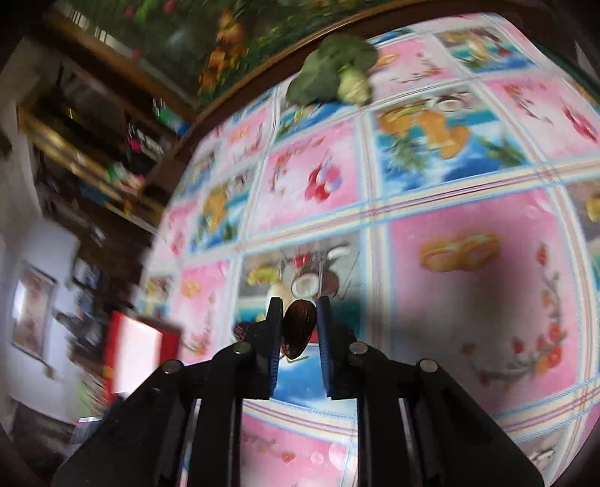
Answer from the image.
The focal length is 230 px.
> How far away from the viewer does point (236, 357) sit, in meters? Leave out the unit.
0.071
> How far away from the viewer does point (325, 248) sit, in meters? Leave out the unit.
0.175
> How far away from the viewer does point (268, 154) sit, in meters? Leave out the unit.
0.300
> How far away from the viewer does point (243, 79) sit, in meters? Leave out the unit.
0.919
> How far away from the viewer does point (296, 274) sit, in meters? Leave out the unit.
0.181
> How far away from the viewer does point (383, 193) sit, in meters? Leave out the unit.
0.163
